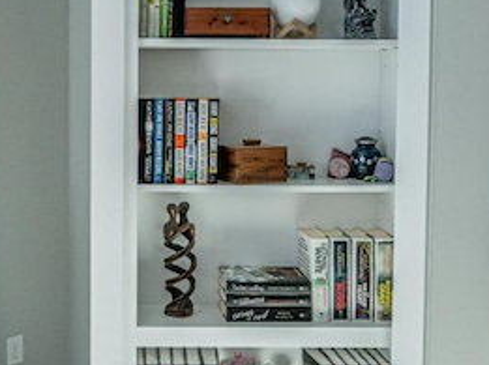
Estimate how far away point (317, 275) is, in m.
2.182
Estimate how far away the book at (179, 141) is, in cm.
218.4
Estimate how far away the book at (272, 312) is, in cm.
219.9
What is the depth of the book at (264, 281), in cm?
226.1
